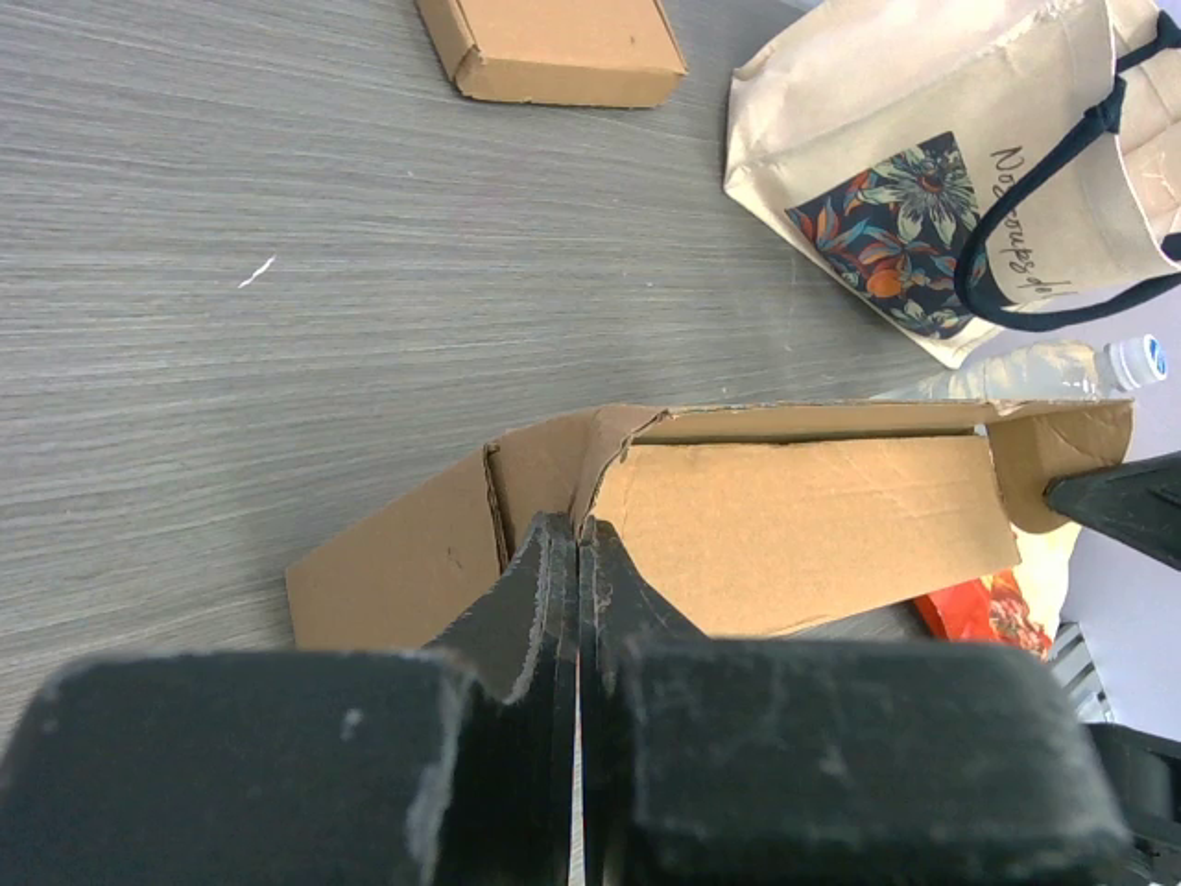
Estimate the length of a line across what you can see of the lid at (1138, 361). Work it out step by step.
Physical span ≈ 2.9 cm
Opposite edges: (1131, 339), (1146, 384)
Apparent span = √((1146 − 1131)² + (384 − 339)²) = 47 px
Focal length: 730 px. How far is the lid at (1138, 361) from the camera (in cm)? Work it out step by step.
Depth = focal length × physical span / apparent span = 730 × 2.9 / 47 = 45.0 cm
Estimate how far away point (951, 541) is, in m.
0.277
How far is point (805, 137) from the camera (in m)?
0.547
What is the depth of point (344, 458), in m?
0.335
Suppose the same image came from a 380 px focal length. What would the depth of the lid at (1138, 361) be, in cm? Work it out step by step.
Depth = focal length × physical span / apparent span = 380 × 2.9 / 47 = 23.4 cm
